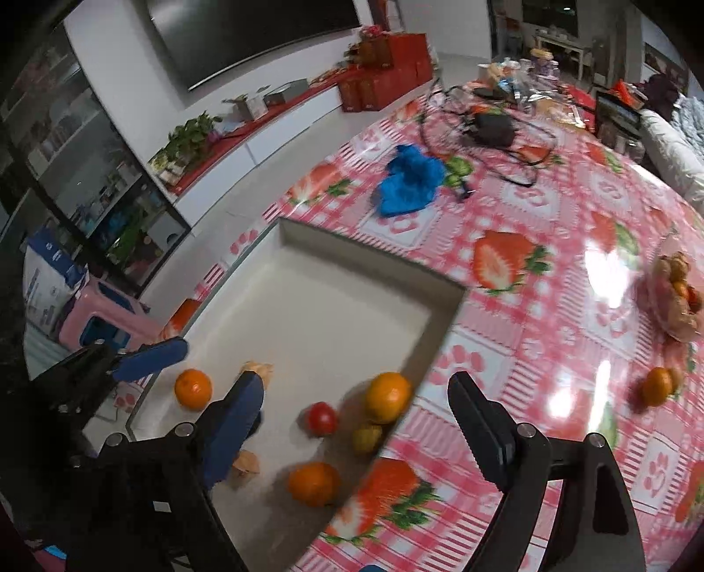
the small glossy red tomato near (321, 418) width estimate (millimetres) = 22
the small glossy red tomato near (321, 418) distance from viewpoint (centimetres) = 18
